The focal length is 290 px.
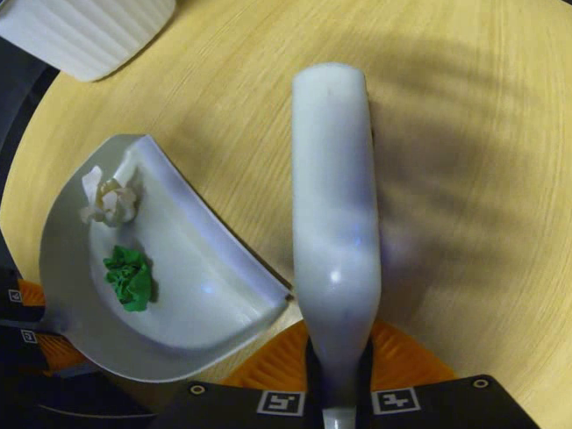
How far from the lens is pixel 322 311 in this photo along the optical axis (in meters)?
0.105

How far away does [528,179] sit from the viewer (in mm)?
144

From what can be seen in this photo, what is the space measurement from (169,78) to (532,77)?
1.203 ft

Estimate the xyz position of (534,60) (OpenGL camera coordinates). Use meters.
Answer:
(0.222, 0.159, -0.140)

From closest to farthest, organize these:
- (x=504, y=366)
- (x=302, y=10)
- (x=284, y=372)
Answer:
(x=284, y=372) → (x=504, y=366) → (x=302, y=10)

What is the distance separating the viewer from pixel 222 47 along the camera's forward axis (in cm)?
24.2

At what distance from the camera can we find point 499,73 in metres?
0.153

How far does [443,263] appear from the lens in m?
0.160

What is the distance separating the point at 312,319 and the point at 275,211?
10.7 centimetres

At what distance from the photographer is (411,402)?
6.3 cm

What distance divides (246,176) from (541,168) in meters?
0.228

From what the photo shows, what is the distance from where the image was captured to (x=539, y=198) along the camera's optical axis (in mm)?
140

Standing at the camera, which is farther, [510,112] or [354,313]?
[510,112]

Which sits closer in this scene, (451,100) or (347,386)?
(347,386)

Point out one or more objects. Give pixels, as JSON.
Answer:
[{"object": "small broom", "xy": [334, 205]}]

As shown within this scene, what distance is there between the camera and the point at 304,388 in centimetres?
8.4

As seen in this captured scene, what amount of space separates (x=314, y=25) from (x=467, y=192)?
221 mm

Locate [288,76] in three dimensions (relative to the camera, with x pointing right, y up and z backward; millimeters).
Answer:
(-2, 131, -211)
